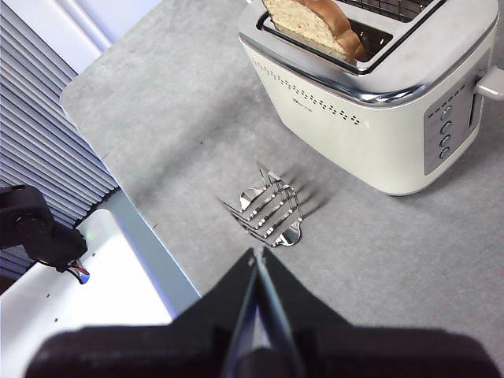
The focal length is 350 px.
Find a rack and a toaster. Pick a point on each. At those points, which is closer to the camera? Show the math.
Rack: at (269, 208), depth ≈ 48.5 cm
Toaster: at (378, 94), depth ≈ 28.5 cm
Comparison: 28.5 < 48.5
Answer: toaster
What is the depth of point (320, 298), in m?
0.40
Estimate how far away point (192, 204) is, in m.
0.54
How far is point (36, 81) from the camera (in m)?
1.31
